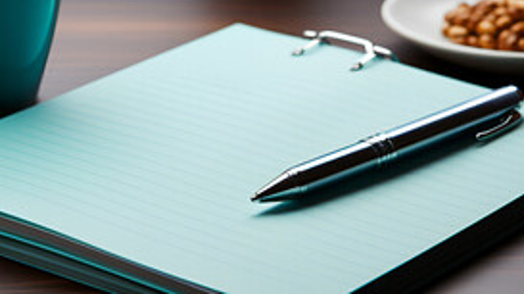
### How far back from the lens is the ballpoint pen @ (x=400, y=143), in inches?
29.4 in

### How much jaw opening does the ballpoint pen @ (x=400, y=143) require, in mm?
11 mm

